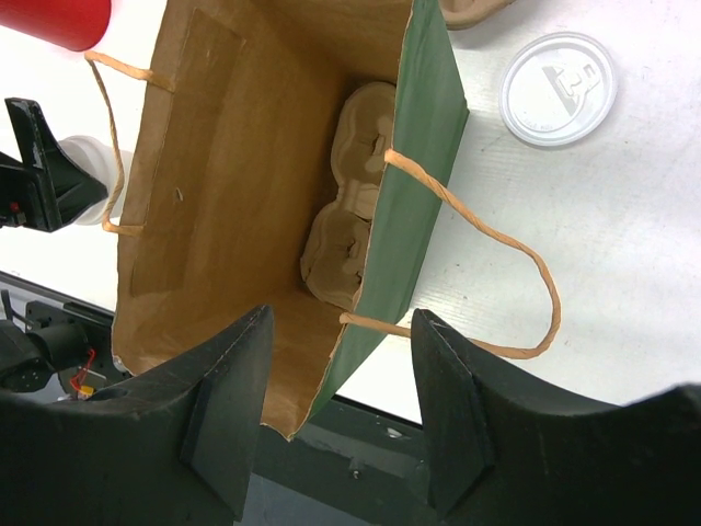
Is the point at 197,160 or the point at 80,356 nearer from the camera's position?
the point at 197,160

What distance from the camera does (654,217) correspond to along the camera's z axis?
36.8cm

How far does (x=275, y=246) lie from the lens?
1.208 feet

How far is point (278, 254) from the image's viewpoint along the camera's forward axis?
379 millimetres

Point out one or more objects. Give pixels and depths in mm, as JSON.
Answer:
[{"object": "loose flat lid", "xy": [558, 88], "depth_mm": 375}, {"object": "pulp carrier", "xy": [351, 185], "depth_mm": 410}]

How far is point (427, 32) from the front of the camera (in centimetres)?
17.7

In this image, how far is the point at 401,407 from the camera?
0.467 m

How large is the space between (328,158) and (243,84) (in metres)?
0.170

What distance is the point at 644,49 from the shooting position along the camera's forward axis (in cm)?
35.5

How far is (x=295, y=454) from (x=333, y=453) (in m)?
0.050

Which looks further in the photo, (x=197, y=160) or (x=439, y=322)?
(x=197, y=160)

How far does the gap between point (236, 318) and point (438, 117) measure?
198 millimetres

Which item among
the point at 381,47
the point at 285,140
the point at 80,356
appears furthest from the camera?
the point at 80,356

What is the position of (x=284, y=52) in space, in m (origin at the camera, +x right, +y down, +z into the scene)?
(-0.042, -0.138, 0.283)

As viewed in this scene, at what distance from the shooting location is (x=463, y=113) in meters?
0.376

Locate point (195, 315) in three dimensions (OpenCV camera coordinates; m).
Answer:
(-0.100, 0.035, 0.281)

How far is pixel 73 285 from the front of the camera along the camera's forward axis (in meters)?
0.602

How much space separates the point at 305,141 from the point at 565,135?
22.9 centimetres
